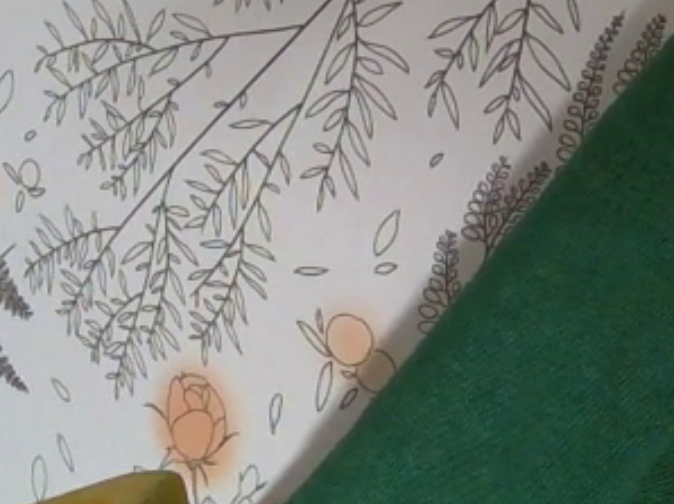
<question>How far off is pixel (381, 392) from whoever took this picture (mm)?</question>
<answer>That's 150mm.</answer>
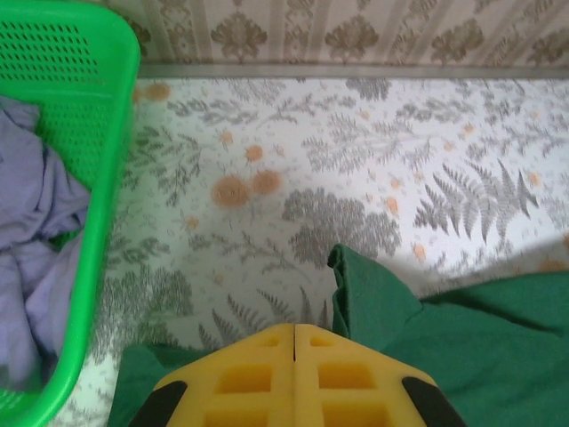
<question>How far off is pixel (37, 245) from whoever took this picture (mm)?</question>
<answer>That's 308mm.</answer>
